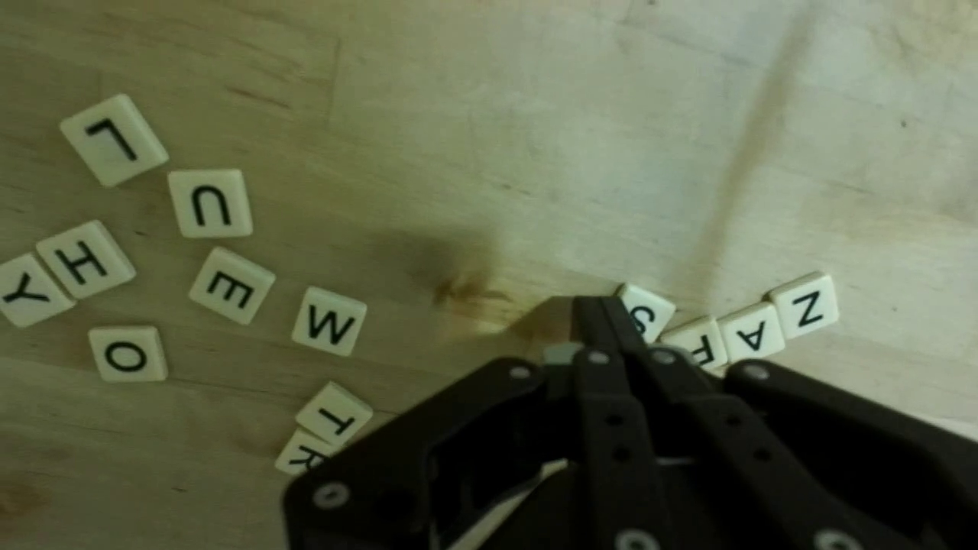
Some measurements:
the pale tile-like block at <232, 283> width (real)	1.9 cm
